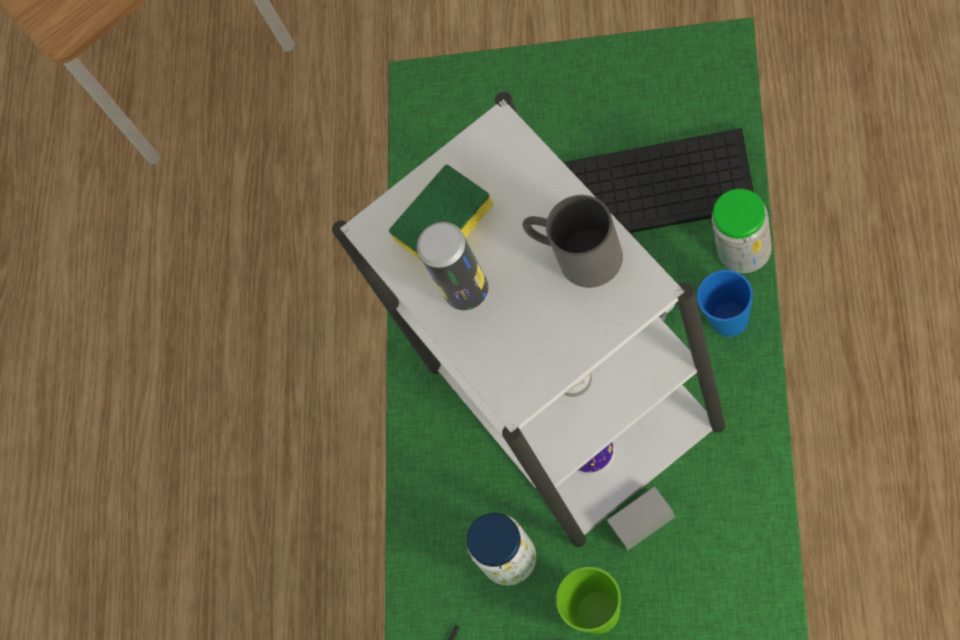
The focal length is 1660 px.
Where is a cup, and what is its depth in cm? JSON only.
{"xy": [726, 301], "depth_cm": 234.3}
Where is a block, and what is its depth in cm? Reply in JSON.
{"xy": [641, 518], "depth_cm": 222.7}
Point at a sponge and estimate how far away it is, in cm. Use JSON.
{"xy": [442, 205], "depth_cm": 191.4}
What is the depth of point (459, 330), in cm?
188.5
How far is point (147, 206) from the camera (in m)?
3.534
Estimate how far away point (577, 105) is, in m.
2.516
